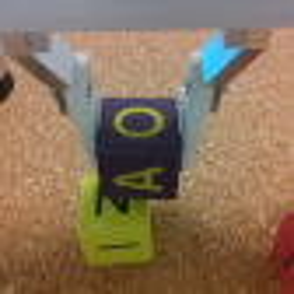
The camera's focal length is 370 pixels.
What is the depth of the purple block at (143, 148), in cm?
16.7
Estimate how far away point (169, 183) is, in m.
0.18
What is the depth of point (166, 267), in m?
0.19
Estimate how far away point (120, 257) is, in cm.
18.6
